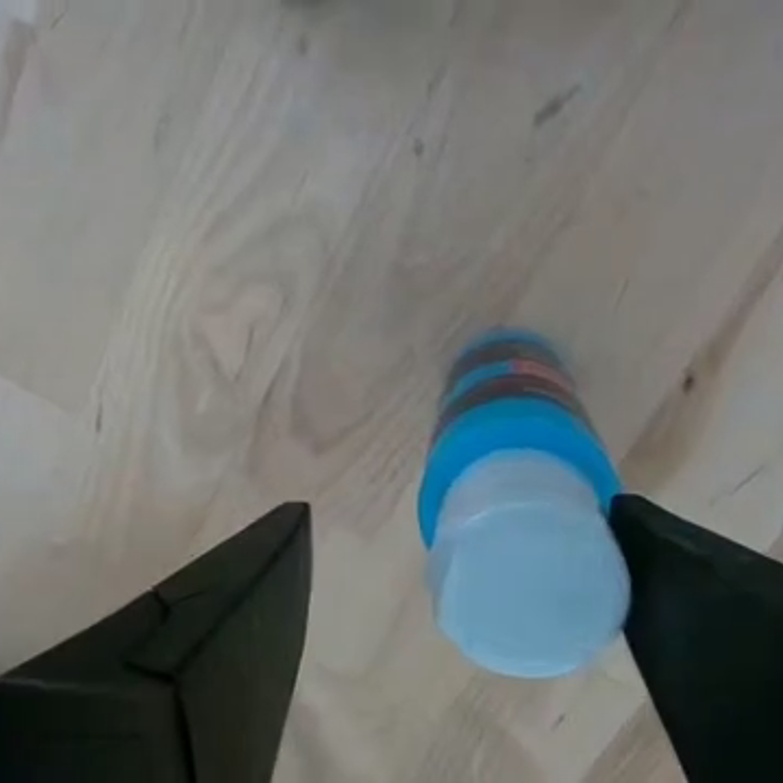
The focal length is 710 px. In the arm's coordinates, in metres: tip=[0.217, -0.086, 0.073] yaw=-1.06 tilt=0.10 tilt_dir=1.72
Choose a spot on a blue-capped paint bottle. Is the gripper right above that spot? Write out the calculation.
Blue-capped paint bottle: pixel (518, 510)
Spot straight below the gripper: (455, 526)
Gap right in the picture ~ 0.008 m
Gap up in the picture ~ 0.007 m
Picture right, in the arm's axes = (cos(yaw), sin(yaw)) = (cos(-1.06), sin(-1.06)) = (0.489, -0.872)
Picture up, in the arm's axes = (-sin(yaw), cos(yaw)) = (0.872, 0.489)
Move = gap right * picture right + gap up * picture up = 0.008 * (0.489, -0.872) + 0.007 * (0.872, 0.489) = (0.010, -0.004) m
Target = tip + move = (0.217, -0.086) + (0.010, -0.004) = (0.227, -0.090) m
Length of the move = sqrt(0.010**2 + (-0.004)**2) = 0.011 m
Lined up (within 0.02 m)? 0.011 < 0.02, so yes
